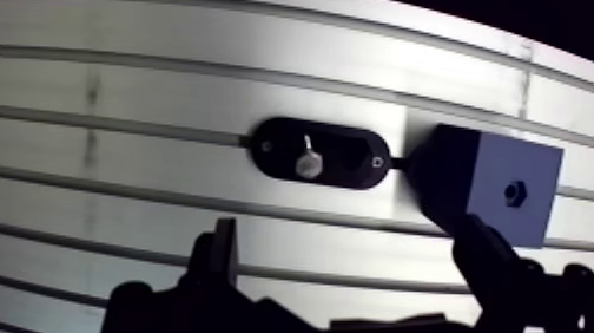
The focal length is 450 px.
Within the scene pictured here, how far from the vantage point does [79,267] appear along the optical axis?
0.335 metres

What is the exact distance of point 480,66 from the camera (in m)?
0.340

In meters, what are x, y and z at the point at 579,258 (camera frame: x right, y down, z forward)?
(0.280, 0.087, 0.376)

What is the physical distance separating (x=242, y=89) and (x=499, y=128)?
8.30 inches

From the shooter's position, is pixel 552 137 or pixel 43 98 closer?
pixel 43 98

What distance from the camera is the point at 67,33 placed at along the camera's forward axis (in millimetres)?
306

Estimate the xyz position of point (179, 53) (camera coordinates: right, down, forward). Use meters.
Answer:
(-0.085, -0.083, 0.318)

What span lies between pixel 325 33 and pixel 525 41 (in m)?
0.174

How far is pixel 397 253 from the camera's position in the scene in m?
0.358

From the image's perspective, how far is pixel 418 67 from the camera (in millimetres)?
336

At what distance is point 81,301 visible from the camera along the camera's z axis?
1.123 ft

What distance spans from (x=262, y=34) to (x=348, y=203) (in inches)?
5.61

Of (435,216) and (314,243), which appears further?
(314,243)

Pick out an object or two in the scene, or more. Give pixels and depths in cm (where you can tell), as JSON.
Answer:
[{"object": "black oval holder", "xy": [323, 154]}, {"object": "blue block", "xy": [489, 181], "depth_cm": 28.1}]

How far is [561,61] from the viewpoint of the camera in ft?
1.136

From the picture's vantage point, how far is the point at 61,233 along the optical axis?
0.329 m

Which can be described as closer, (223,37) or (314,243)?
(223,37)

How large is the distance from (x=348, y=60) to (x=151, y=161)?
0.541ft
